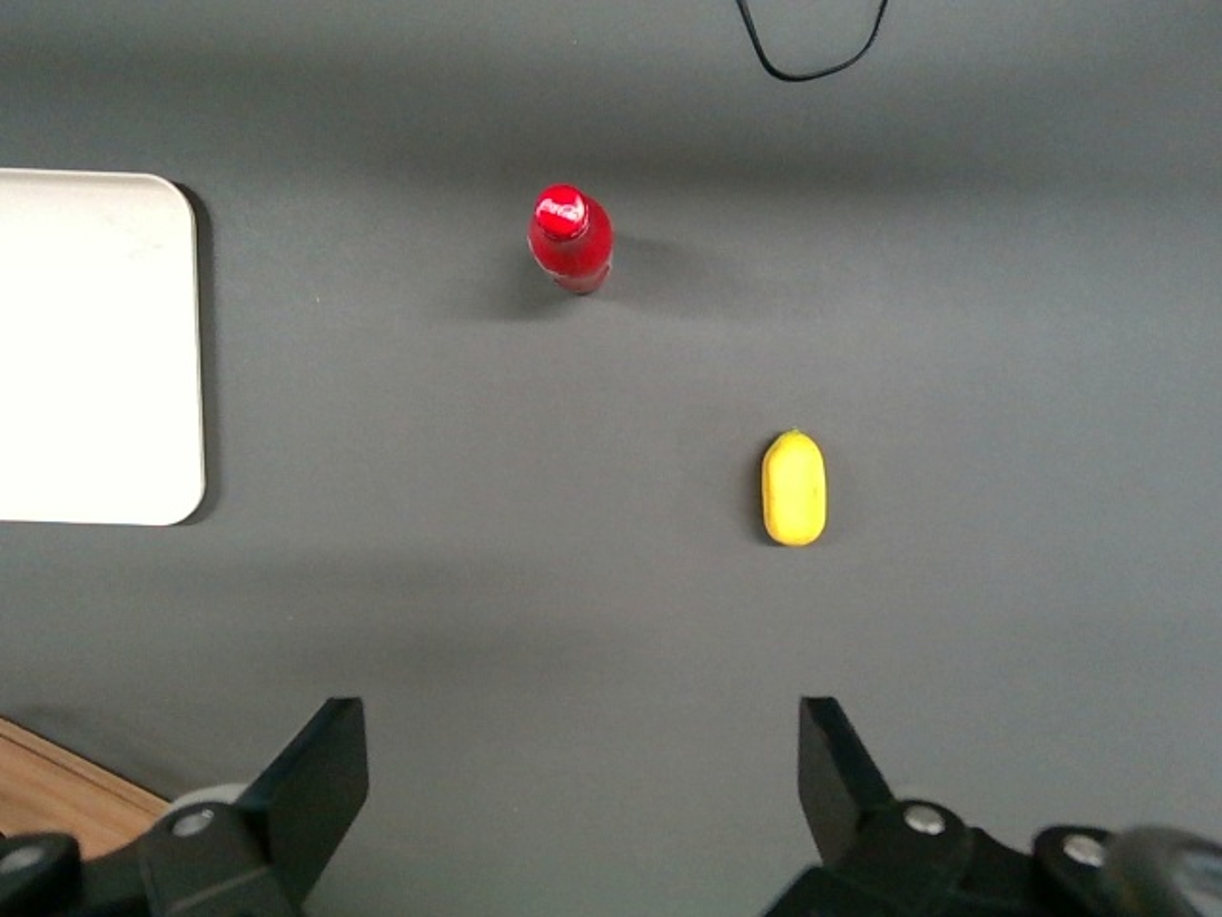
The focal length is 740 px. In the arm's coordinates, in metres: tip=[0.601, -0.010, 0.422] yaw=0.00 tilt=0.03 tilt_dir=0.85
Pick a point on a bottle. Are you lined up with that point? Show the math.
Bottle: at (569, 237)
Where the gripper would land: (601, 468)
Offset right in the picture ~ -0.010 m
Offset up in the picture ~ 0.145 m
Picture right, in the arm's axes = (cos(yaw), sin(yaw)) = (cos(0.00), sin(0.00)) = (1.000, 0.000)
Picture up, in the arm's axes = (-sin(yaw), cos(yaw)) = (0.000, 1.000)
Move = offset right * picture right + offset up * picture up = -0.010 * (1.000, 0.000) + 0.145 * (0.000, 1.000) = (-0.010, 0.145) m
Target = tip + move = (0.601, -0.010) + (-0.010, 0.145) = (0.591, 0.135) m
Length of the move = sqrt((-0.010)**2 + 0.145**2) = 0.145 m
Lined up (within 0.02 m)? 0.145 >= 0.02, so no
